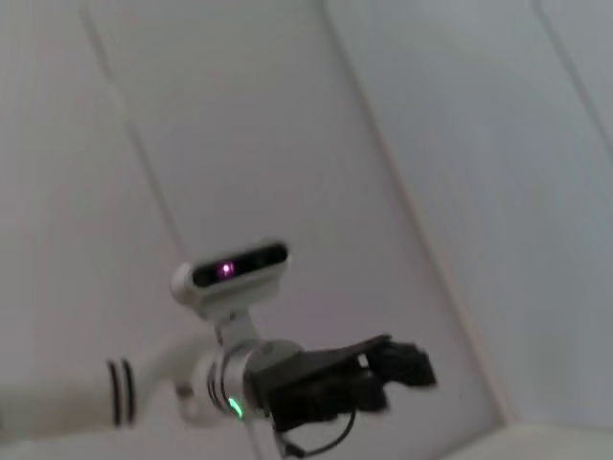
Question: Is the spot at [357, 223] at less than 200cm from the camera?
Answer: yes

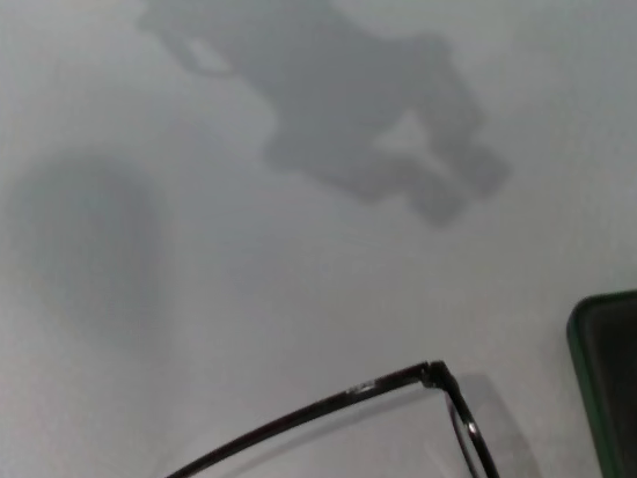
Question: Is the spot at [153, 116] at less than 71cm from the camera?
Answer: yes

